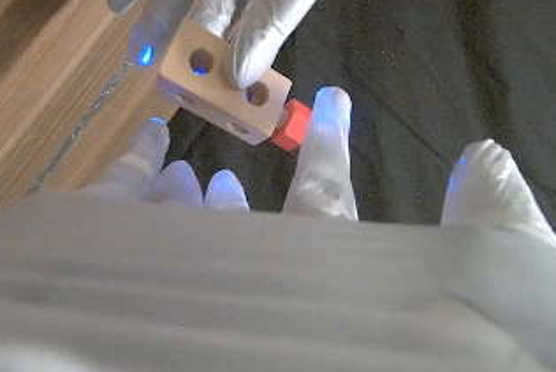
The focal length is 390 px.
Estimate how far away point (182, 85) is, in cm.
19.3
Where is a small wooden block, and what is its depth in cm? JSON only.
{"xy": [243, 110], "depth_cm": 20.2}
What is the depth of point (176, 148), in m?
0.680
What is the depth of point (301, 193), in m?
0.131
